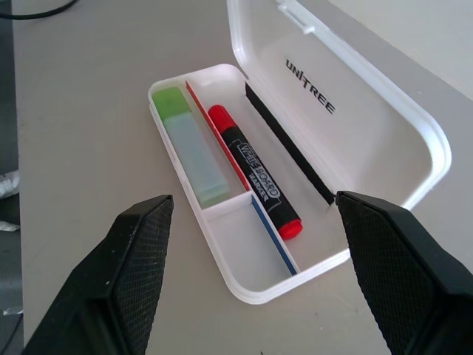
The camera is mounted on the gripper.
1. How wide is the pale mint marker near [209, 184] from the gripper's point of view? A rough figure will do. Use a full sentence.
To grasp the pale mint marker near [209, 184], the gripper must open about 23 millimeters.
